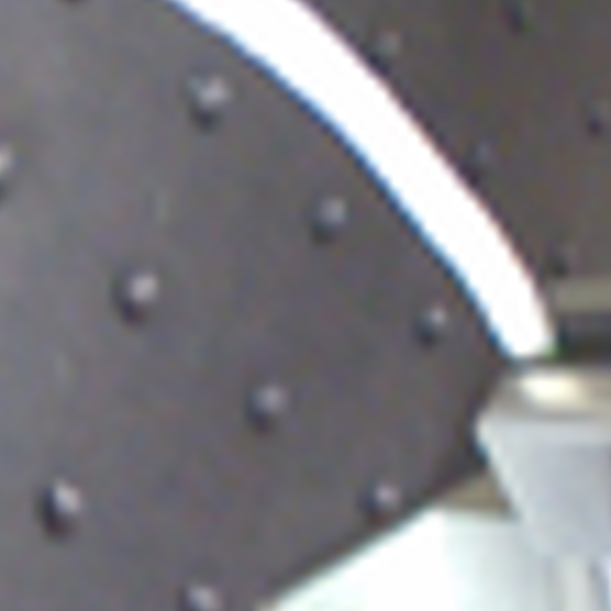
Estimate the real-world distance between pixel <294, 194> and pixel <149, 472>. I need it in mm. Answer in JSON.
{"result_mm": 40}
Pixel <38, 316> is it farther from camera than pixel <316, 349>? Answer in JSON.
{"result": false}
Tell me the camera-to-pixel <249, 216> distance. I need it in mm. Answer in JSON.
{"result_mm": 174}
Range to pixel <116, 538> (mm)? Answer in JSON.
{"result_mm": 158}
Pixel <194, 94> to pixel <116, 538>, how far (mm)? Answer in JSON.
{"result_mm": 51}
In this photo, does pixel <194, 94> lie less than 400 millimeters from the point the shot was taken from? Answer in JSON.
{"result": true}
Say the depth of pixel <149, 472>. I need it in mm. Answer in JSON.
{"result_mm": 161}
